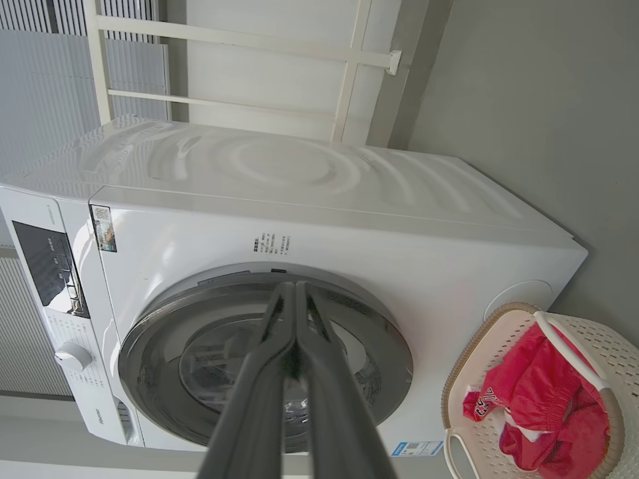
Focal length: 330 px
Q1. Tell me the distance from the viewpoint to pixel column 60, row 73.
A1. 99.6 centimeters

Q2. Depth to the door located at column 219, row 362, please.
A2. 57.1 centimeters

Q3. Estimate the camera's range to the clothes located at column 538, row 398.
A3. 44.9 centimeters

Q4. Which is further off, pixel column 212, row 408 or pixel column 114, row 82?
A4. pixel column 114, row 82

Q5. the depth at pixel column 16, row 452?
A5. 152.3 centimeters

